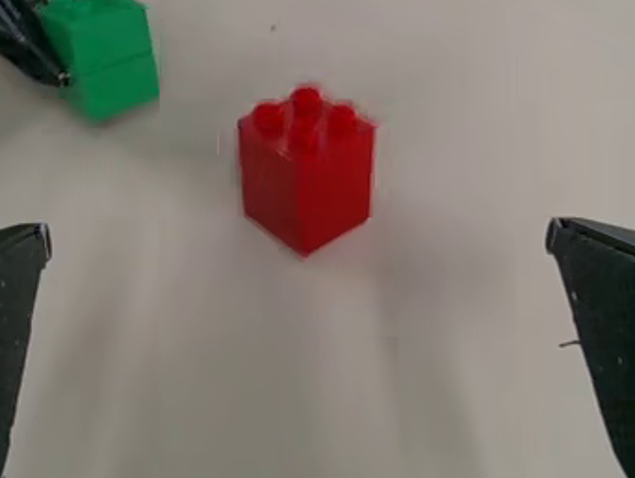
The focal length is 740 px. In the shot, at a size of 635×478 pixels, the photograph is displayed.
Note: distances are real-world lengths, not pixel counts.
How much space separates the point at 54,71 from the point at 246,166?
0.323ft

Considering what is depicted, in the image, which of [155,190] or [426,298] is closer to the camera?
[426,298]

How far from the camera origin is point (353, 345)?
19.9 centimetres

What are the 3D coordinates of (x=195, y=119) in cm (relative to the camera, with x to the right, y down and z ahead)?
(-4.9, -4.8, 29.2)

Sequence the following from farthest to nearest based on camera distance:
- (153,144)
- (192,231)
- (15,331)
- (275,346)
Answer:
(153,144) > (192,231) > (275,346) > (15,331)

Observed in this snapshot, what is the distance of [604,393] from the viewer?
0.306 ft

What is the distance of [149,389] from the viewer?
188mm

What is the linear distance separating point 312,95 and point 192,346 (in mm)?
85

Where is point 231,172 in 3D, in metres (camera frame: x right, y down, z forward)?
(-0.031, -0.024, 0.263)

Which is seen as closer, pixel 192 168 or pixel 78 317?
pixel 78 317

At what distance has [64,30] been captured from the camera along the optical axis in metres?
0.258

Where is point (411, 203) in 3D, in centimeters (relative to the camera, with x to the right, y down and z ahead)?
(3.1, -1.2, 24.8)

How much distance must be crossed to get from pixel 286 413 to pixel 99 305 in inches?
2.62

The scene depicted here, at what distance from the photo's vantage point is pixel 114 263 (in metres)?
0.226

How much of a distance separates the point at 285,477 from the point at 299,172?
82 mm

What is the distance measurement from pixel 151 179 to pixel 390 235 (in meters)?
0.089

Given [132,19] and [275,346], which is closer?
[275,346]

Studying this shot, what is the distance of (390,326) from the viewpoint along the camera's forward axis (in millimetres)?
205

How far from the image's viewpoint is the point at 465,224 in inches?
9.37

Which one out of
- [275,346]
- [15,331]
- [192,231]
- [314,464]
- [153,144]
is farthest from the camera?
[153,144]

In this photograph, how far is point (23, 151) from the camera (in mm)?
275

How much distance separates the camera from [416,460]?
173 millimetres
